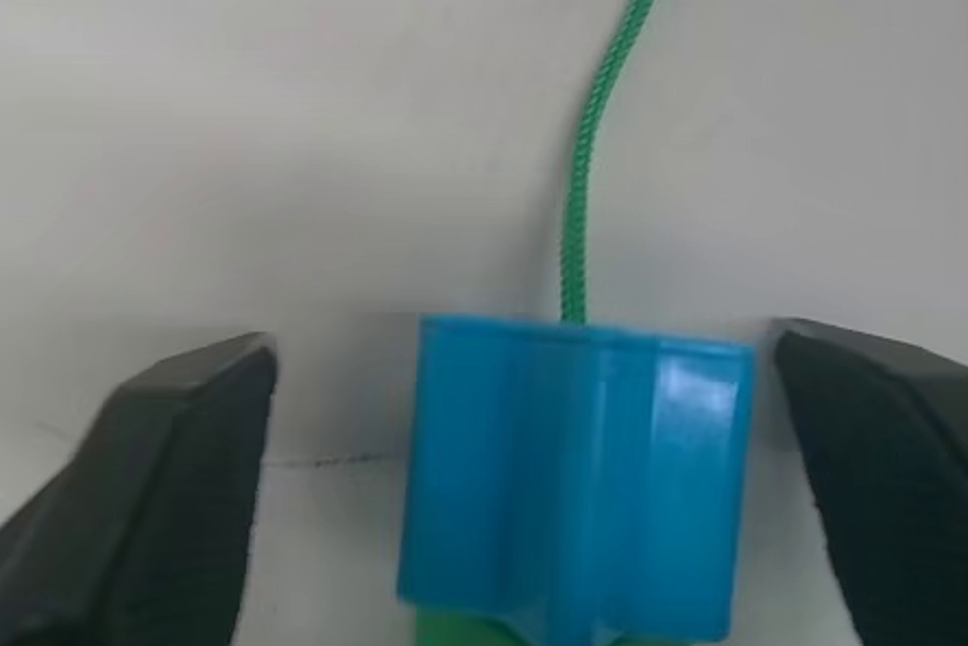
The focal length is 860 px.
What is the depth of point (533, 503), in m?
0.081
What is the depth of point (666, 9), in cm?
11.0
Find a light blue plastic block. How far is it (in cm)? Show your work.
Location: (578, 452)
Edge pixels: (410, 479), (740, 509)
Size in pixels = sqrt((740 - 410)^2 + (509 - 479)^2) = 331 px
Actual size: about 3.2 cm
Depth = focal length * actual size / size in pixels = 860 * 3.2 / 331 = 8.3 cm
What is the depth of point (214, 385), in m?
0.080
